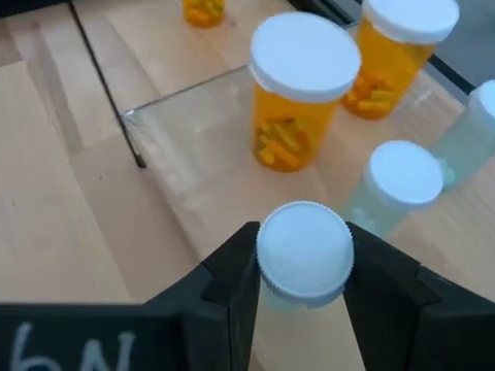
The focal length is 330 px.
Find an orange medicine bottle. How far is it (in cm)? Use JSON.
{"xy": [303, 51], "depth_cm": 13.3}
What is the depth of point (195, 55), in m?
0.287
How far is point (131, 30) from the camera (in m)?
0.295
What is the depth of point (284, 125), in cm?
15.5
